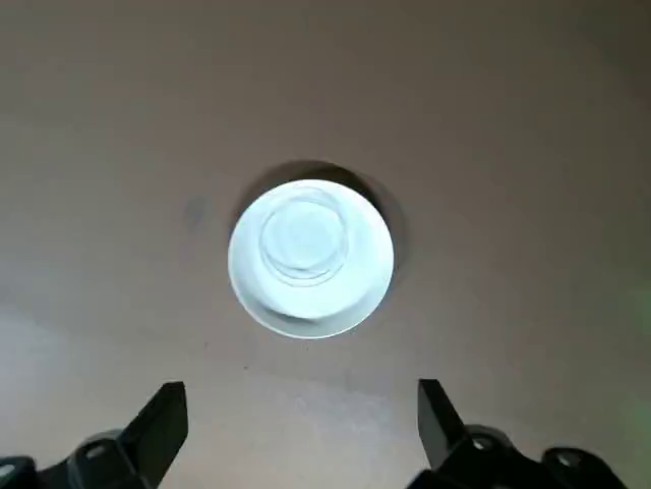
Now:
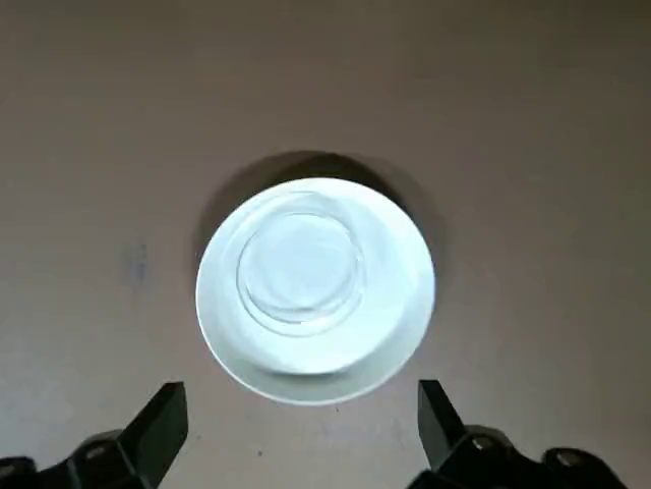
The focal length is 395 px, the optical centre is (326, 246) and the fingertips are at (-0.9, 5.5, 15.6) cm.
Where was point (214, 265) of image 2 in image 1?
[246, 227]
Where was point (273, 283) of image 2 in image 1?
[284, 246]
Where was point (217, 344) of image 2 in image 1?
[237, 282]
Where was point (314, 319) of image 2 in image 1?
[306, 277]
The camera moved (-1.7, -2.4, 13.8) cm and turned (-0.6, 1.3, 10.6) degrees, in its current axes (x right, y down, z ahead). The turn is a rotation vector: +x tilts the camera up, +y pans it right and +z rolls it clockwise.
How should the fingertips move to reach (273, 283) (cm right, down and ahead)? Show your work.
In image 1: (284, 246)
Lens distortion: small
Without the rotation = (284, 246) rotated by (0.6, -1.3, -10.6) degrees = (275, 250)
Disparity in y = 250 − 283 = -33 px
Pixels from centre = 250 − 246 = 4 px
Depth = (focal length × move down − pixels from centre × move ahead) / disparity = (395 × (-2.4) − 4 × 13.8) / (-33) = (-948 − 55.2) / (-33) = -1003.2 / (-33) = 30.4 cm
Right of the camera = (x − centre x) × depth / focal length = (273 − 326) × 30.4 / 395 = -4.1 cm
Down from the camera = (y − centre y) × depth / focal length = (283 − 246) × 30.4 / 395 = 2.8 cm
From the fingertips = (right, down, depth) − fingertips = (-4.1, 2.8, 30.4) − (-0.9, 5.5, 15.6) = (-3.2, -2.7, 14.8) cm
Between the fingers? no
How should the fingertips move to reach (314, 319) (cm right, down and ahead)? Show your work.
In image 1: (306, 277)
Lens distortion: small
Without the rotation = (306, 277) rotated by (0.6, -1.3, -10.6) degrees = (303, 277)
Disparity in y = 277 − 319 = -42 px
Pixels from centre = 277 − 246 = 31 px
Depth = (focal length × move down − pixels from centre × move ahead) / disparity = (395 × (-2.4) − 31 × 13.8) / (-42) = (-948 − 427.8) / (-42) = -1375.8 / (-42) = 32.8 cm
Right of the camera = (x − centre x) × depth / focal length = (314 − 326) × 32.8 / 395 = -1.0 cm
Down from the camera = (y − centre y) × depth / focal length = (319 − 246) × 32.8 / 395 = 6.1 cm
From the fingertips = (right, down, depth) − fingertips = (-1.0, 6.1, 32.8) − (-0.9, 5.5, 15.6) = (-0.1, 0.6, 17.2) cm
Between the fingers? no
